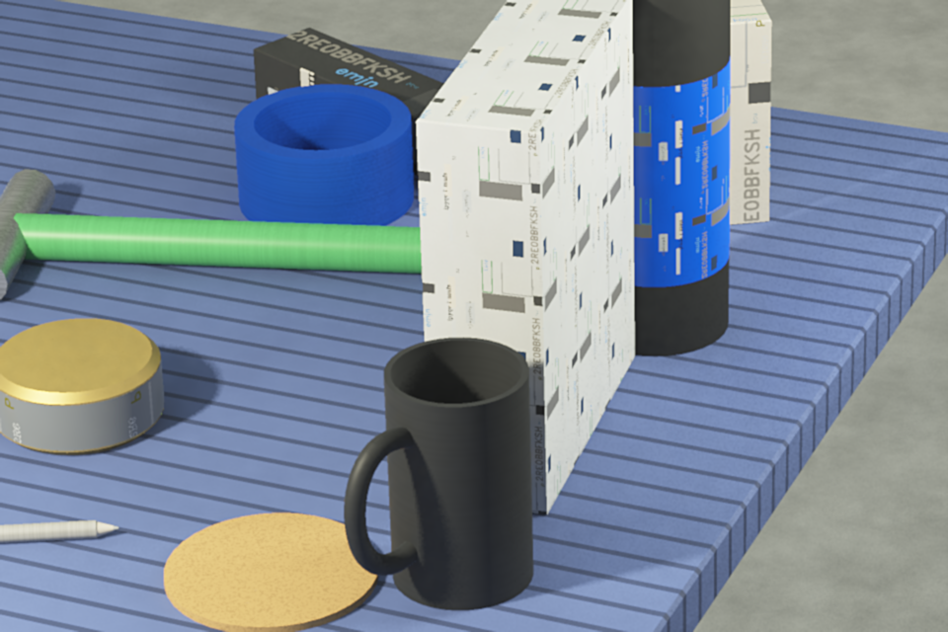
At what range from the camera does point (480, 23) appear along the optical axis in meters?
3.992

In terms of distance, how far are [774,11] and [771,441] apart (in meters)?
2.282

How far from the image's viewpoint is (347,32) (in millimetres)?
3981

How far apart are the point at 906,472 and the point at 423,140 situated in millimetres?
1544

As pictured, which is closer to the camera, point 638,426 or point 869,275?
point 638,426

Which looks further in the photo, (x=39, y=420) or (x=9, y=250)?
(x=9, y=250)

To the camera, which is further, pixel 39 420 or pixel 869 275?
pixel 869 275

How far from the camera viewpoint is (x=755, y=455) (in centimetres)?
174.8

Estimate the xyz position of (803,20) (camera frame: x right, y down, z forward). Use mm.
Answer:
(362, -325, 3975)

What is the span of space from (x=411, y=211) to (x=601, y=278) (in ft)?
0.861

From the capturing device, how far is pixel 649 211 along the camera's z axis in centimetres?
180.1

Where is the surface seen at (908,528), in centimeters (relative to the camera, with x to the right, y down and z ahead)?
(36.4, 17.8, 302.6)

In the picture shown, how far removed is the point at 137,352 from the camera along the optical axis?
70.27 inches

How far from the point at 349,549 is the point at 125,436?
0.154m

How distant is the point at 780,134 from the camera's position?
206.9cm

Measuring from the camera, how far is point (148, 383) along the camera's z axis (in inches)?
69.68

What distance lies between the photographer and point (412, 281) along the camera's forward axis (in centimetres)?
192.0
